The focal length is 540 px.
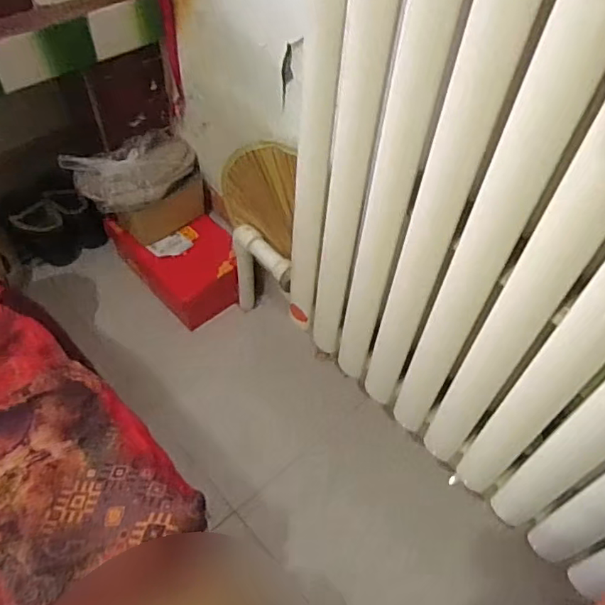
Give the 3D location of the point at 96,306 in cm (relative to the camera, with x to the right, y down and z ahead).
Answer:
(-42.7, 0.8, 112.9)

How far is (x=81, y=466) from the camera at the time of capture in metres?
0.564

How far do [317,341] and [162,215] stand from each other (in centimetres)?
44.5

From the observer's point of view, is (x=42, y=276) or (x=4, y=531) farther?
(x=42, y=276)

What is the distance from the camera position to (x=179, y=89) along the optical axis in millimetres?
1013

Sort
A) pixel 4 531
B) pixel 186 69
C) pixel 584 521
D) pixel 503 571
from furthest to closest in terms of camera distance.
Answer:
pixel 186 69
pixel 503 571
pixel 584 521
pixel 4 531

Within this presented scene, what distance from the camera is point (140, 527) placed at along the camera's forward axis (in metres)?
0.521

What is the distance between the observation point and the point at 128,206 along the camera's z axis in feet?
3.302

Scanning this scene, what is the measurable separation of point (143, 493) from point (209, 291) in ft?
1.954

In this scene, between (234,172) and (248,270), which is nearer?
(234,172)

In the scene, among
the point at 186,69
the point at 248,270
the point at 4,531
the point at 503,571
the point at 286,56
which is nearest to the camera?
the point at 4,531

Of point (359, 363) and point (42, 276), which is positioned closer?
point (359, 363)

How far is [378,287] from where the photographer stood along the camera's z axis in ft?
2.271

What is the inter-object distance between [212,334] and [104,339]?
8.37 inches

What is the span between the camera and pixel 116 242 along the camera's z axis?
3.832ft

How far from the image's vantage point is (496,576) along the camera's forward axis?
2.813ft

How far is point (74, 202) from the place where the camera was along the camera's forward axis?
118.3 cm

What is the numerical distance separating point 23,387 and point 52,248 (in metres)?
0.625

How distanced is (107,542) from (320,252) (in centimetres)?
42.8

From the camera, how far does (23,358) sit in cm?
63.6

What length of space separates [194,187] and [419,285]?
0.647m

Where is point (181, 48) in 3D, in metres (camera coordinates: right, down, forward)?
(-0.210, -0.441, 0.943)

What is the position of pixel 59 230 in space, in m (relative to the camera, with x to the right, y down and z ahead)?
(-0.525, -0.156, 1.174)
